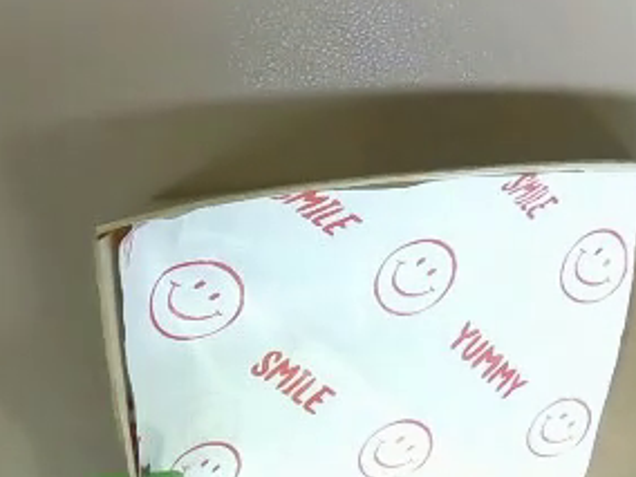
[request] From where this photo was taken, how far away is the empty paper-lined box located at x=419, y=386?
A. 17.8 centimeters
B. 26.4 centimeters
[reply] A
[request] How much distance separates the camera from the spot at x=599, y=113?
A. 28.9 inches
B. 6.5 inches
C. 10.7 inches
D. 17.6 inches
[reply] B
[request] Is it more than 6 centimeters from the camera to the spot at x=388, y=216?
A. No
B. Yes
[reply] B
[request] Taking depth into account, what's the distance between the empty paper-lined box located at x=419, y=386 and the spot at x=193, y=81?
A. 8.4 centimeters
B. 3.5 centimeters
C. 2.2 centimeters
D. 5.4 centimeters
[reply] A
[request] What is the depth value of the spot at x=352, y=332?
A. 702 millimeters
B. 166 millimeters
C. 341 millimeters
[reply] B
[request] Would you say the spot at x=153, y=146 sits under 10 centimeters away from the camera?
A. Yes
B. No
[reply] B
